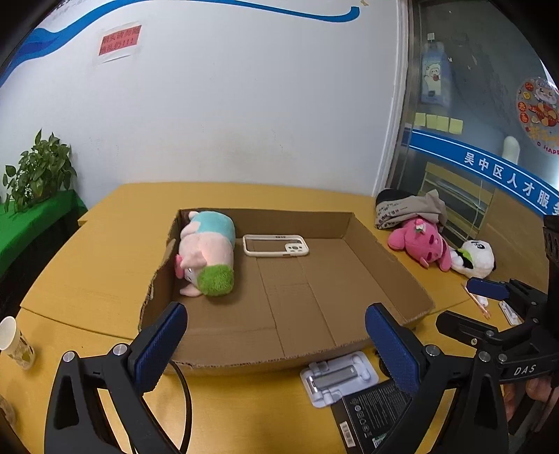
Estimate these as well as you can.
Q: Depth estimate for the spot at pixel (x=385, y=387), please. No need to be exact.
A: 20 cm
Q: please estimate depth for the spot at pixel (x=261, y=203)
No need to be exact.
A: 77 cm
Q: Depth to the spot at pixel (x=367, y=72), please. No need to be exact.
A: 73 cm
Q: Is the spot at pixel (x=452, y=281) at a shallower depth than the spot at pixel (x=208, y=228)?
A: no
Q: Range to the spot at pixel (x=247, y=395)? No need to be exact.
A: 22 cm
